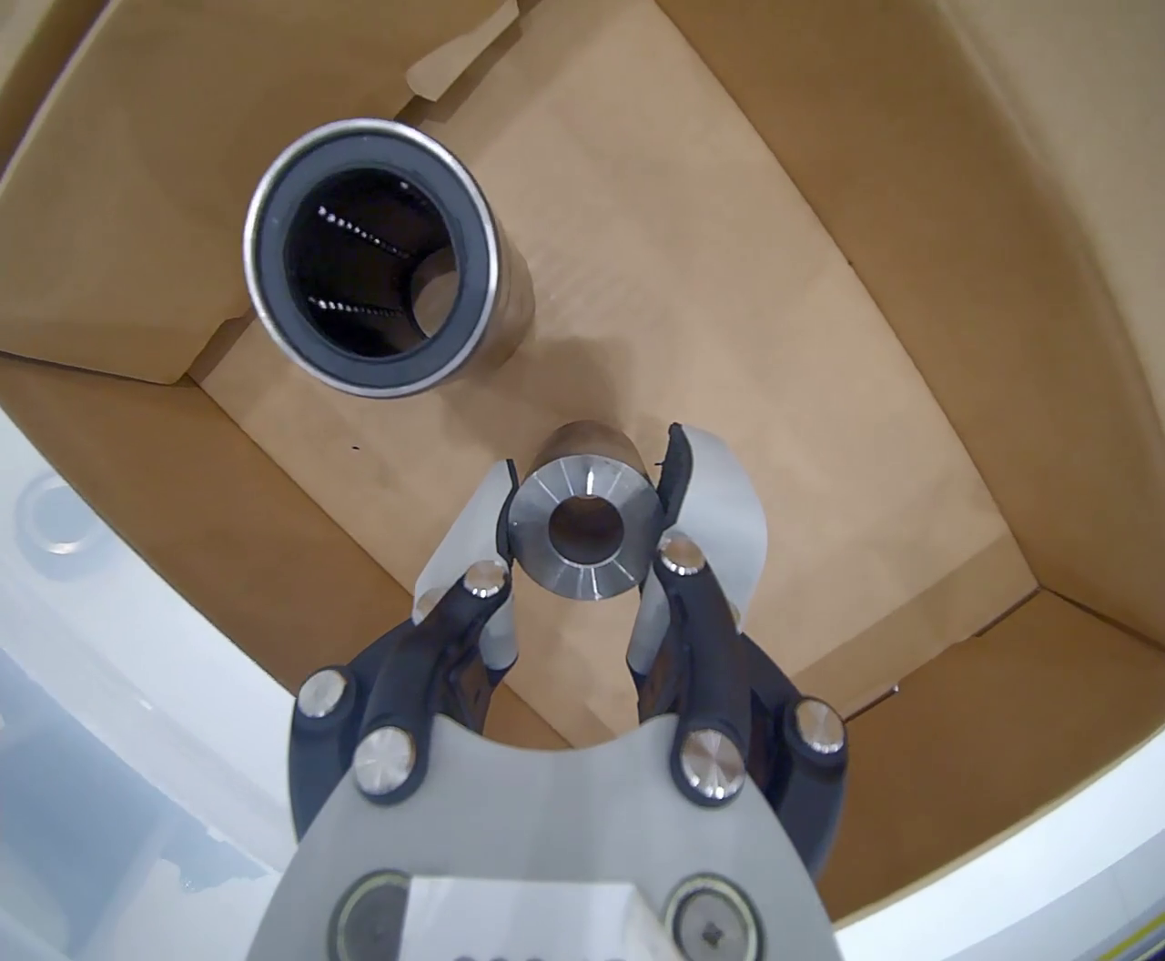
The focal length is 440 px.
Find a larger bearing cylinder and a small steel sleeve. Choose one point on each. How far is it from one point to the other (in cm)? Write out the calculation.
Larger bearing cylinder: at (372, 258), depth ~ 11.1 cm
Small steel sleeve: at (583, 536), depth ~ 10.9 cm
Gap across the image ~ 8.9 cm
Depth gap = 11.1 - 10.9 = 0.2 cm
Total distance = sqrt(gap across the image**2 + depth gap**2) = sqrt(8.9**2 + 0.2**2) = 8.9 cm
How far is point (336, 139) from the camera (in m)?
0.08
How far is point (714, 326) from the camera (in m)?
0.14
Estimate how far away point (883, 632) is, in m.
0.17
